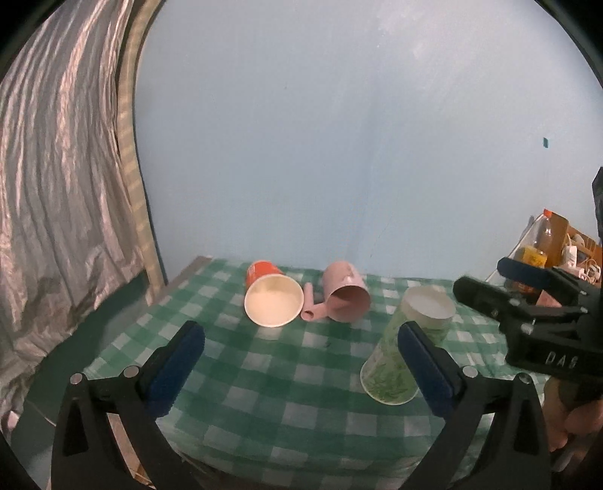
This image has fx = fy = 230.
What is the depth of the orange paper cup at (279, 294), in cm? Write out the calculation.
Real size ~ 8.6 cm
Edge pixels: (246, 292), (303, 296)
Size in pixels = sqrt((303 - 246)**2 + (296 - 292)**2) = 57 px
Distance = focal length * real size / size in pixels = 230 * 8.6 / 57 = 34.7 cm
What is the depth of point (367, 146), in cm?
41.4
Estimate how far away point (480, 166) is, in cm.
39.2
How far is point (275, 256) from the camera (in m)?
0.53
